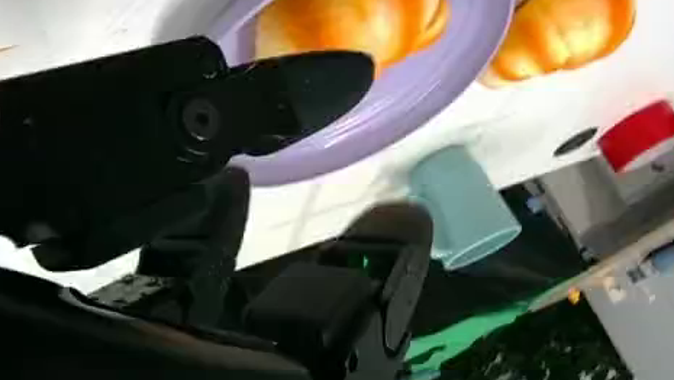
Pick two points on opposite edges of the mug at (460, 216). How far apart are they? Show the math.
Actual size ≈ 11.1 cm
Edge pixels: (424, 158), (486, 256)
Apparent size = sqrt((486 - 424)^2 + (256 - 158)^2) = 116 px
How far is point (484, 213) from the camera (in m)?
0.497
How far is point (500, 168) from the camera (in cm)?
64.6
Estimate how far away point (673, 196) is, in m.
1.788
